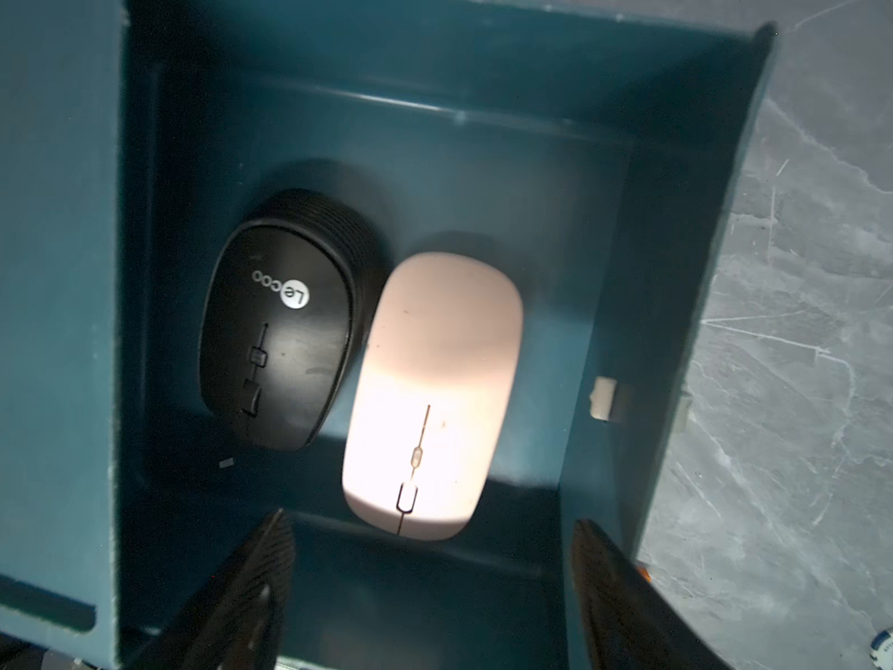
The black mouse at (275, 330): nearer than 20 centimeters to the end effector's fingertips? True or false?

true

